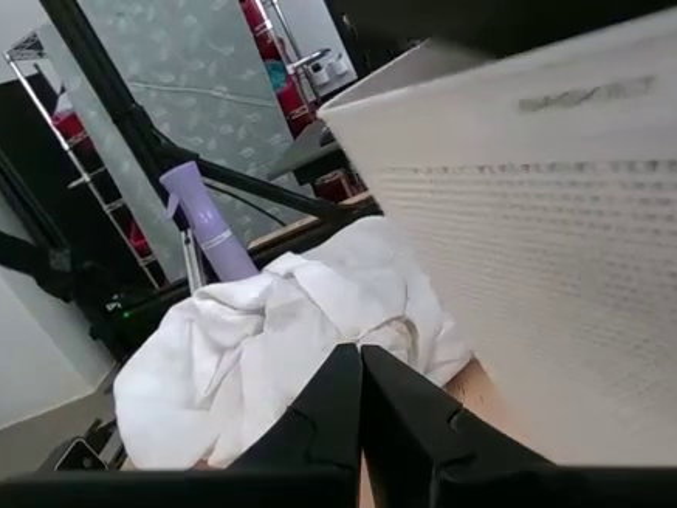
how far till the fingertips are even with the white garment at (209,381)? 27.2 centimeters
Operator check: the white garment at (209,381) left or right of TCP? Left
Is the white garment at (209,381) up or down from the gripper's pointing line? Down
